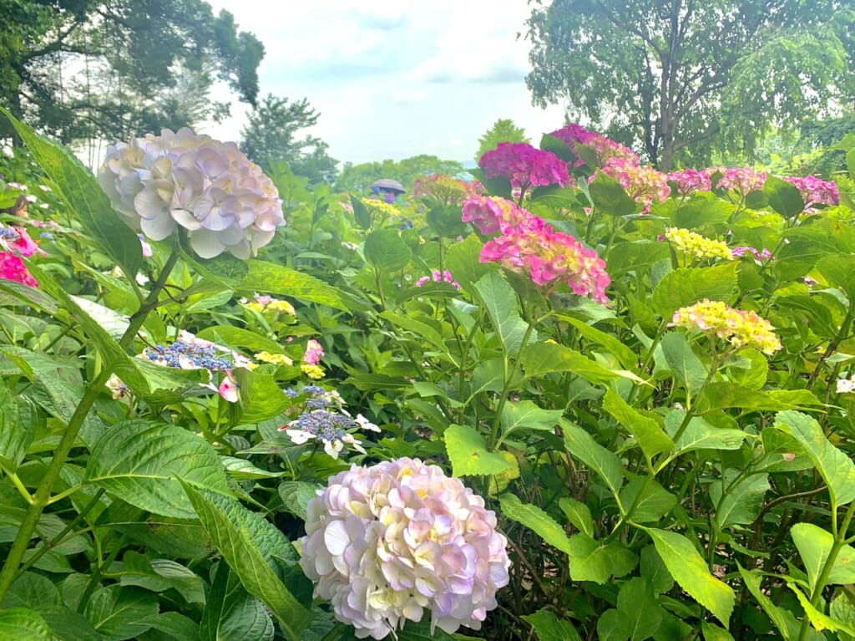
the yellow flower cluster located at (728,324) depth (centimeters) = 100.1
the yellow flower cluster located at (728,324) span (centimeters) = 13.5
